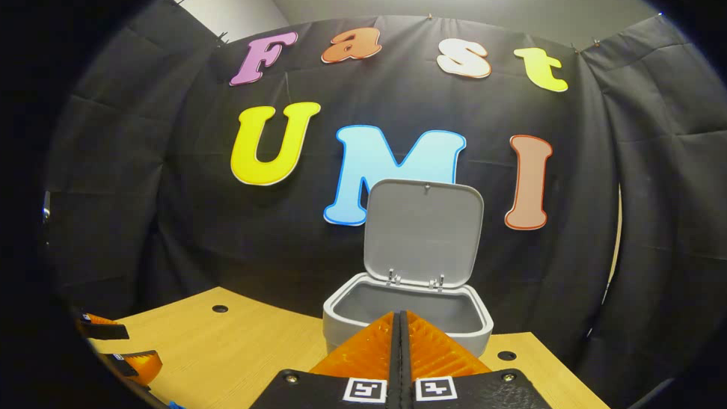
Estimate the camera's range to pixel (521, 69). 56.3 centimeters
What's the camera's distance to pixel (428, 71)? 62.3 centimeters
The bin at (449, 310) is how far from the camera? 37.4 centimeters
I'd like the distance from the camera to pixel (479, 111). 58.2 centimeters
